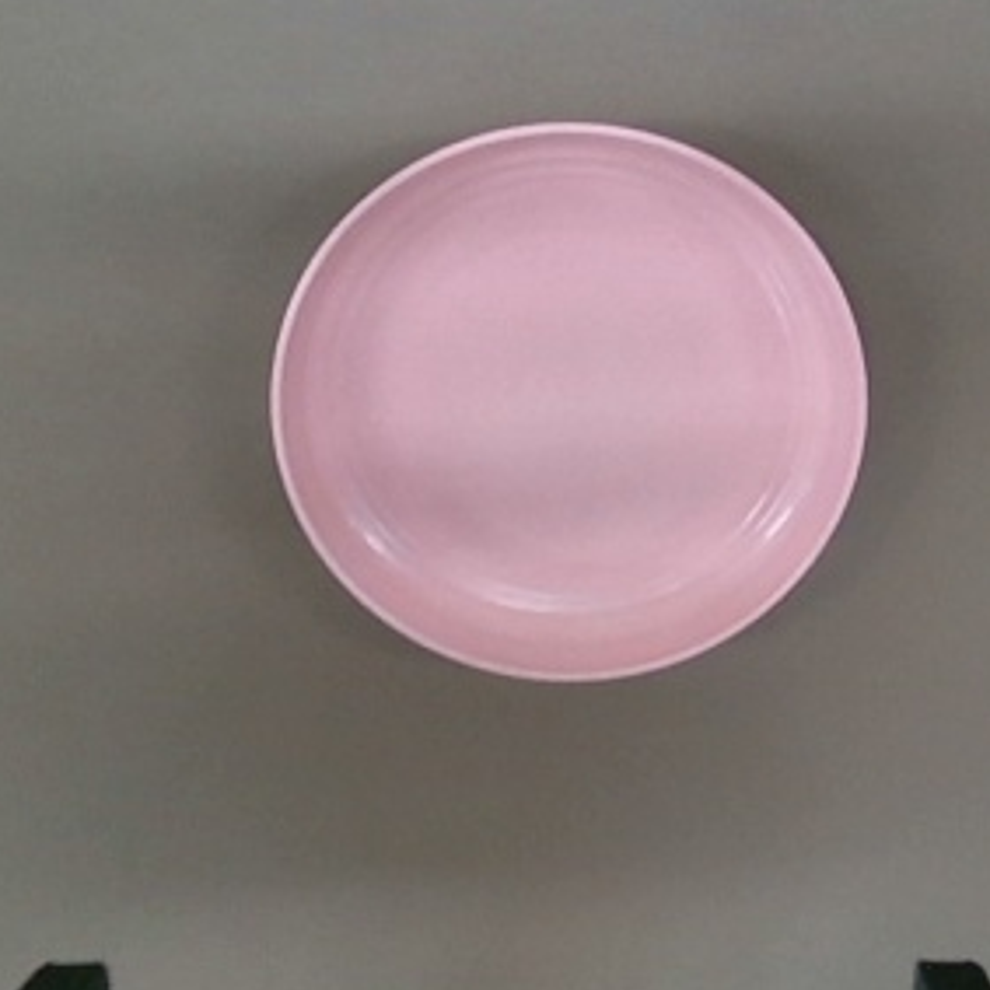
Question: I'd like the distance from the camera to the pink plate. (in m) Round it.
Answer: 0.47 metres.

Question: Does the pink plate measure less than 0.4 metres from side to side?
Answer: Yes.

